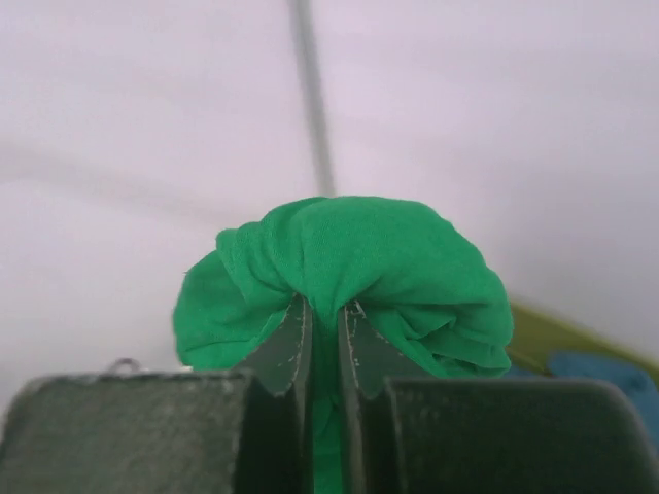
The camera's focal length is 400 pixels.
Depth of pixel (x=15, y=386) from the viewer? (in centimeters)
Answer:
approximately 73.8 cm
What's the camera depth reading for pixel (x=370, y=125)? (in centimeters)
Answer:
approximately 80.7 cm
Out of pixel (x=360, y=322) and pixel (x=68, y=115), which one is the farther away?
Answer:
pixel (x=68, y=115)
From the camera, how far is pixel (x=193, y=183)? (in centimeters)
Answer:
approximately 80.2 cm
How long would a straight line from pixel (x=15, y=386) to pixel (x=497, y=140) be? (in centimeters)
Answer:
approximately 94.7 cm
